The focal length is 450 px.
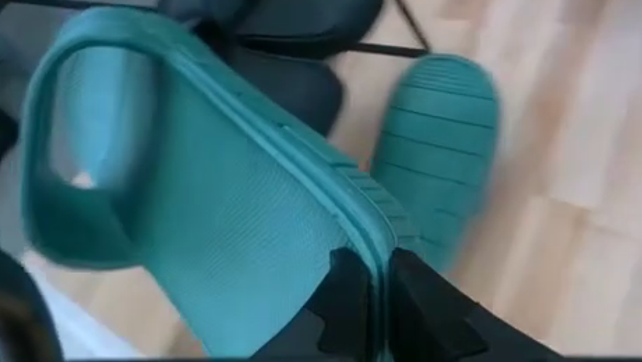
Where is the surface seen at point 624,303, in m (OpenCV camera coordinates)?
(0.230, 0.093, 0.327)

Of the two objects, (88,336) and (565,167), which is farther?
(565,167)

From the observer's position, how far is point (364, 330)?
0.067 m

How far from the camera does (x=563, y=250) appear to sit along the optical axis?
1.189 feet

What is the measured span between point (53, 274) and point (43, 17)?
3309mm

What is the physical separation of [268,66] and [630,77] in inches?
13.03

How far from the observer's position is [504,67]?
1.532 ft

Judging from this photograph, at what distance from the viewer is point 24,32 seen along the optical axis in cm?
304.5

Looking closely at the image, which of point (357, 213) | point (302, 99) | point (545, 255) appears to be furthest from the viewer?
point (545, 255)

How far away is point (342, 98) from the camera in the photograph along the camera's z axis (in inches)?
12.23

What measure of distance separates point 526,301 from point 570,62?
244 millimetres

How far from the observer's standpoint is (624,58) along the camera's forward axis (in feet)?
1.366

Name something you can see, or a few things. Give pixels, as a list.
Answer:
- strap (84, 119)

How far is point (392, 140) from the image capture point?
39.8cm

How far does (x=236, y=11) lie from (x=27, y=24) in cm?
340.3

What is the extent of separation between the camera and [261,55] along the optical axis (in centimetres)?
36.0

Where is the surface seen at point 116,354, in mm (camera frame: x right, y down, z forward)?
(-141, 120, 314)

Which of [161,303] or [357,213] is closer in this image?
[357,213]
